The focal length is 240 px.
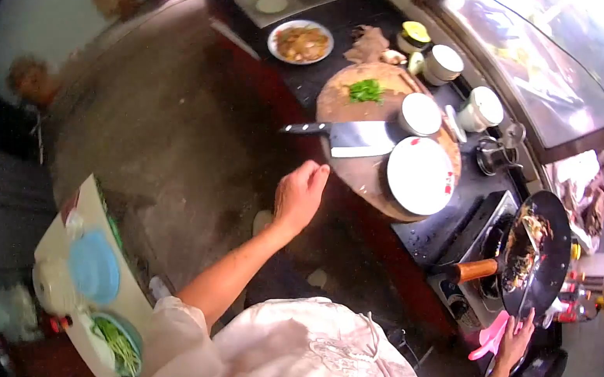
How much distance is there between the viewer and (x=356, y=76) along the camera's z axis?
1.776 feet

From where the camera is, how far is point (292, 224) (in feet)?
1.163

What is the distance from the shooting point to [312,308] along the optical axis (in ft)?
1.203

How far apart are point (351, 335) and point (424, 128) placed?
45.1 centimetres

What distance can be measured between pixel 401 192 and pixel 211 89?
3.940ft

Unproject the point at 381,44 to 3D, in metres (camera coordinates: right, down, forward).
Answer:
(0.240, -0.446, 0.613)

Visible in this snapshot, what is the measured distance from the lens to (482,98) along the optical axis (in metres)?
0.496

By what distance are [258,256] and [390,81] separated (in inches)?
20.30

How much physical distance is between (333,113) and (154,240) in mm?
1128

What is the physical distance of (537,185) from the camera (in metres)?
0.498

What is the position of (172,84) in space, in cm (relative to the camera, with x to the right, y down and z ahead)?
(-84.2, -65.8, 126.7)

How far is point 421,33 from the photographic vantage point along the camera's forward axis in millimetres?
565

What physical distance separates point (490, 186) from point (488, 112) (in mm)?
244

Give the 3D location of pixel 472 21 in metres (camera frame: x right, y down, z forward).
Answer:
(0.618, -0.616, 0.540)

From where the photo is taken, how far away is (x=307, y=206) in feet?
1.188

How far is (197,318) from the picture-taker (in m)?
0.245

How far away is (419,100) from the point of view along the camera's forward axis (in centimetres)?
47.8
